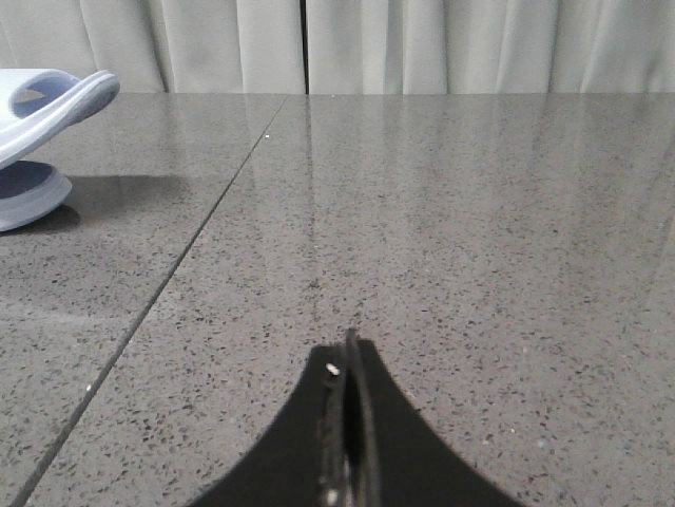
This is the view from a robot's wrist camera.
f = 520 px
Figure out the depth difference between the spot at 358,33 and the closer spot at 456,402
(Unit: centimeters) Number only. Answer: 48.1
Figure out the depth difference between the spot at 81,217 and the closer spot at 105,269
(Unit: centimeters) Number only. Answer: 6.6
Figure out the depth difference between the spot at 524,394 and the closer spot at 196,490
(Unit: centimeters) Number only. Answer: 3.6
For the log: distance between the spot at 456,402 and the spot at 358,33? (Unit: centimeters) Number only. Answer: 59.1
